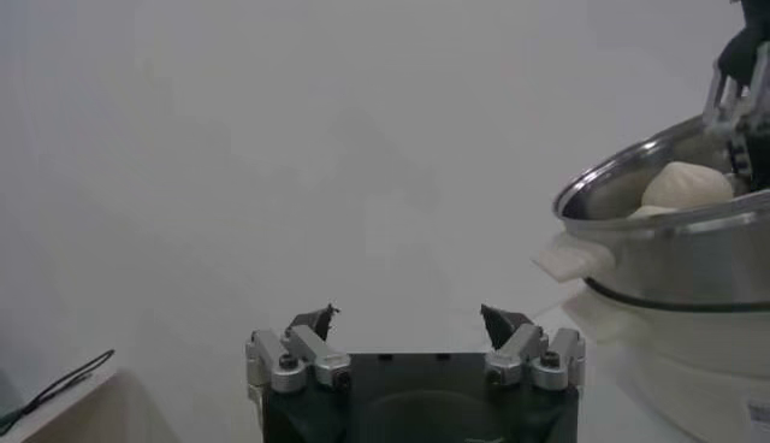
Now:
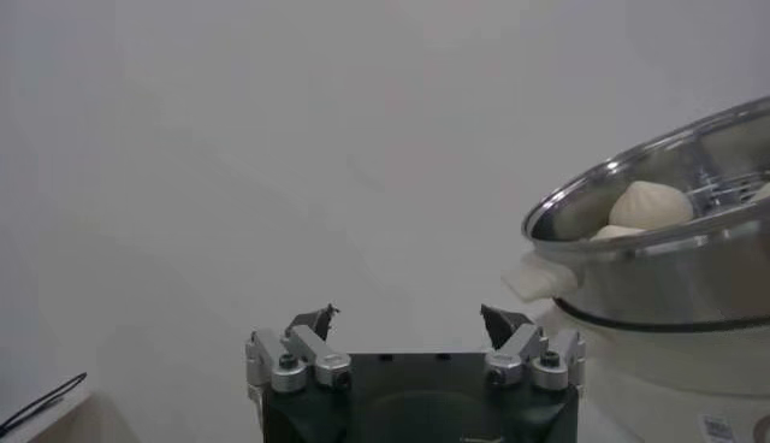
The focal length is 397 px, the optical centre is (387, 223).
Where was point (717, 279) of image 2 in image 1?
out of view
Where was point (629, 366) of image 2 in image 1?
[666, 348]
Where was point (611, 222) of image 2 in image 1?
[646, 202]
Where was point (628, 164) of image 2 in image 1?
[665, 144]
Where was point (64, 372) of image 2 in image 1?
[93, 350]
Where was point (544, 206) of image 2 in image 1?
[575, 186]
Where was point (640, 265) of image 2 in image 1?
[680, 244]
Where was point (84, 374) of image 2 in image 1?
[112, 351]
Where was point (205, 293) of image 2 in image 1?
[228, 274]
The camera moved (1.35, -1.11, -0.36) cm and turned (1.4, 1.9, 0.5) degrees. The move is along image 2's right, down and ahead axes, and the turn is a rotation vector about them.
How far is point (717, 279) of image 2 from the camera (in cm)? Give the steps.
In image 1: out of view, so can't triangulate
Estimated depth ~ 23.8 cm
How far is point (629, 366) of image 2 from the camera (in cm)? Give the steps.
In image 1: (666, 348)
Lens distortion: small
With the camera's turn undone = (666, 348) rotated by (-1.4, -1.9, -0.5) degrees = (650, 353)
Disparity in x = 650 - 629 = 21 px
Pixels from centre = 650 - 387 = 263 px
Depth = (focal length * move right - pixels from centre * move ahead) / disparity = (397 * 1.35 - 263 * (-0.36)) / 21 = (535.95 - (-94.68)) / 21 = 630.63 / 21 = 30.0 cm
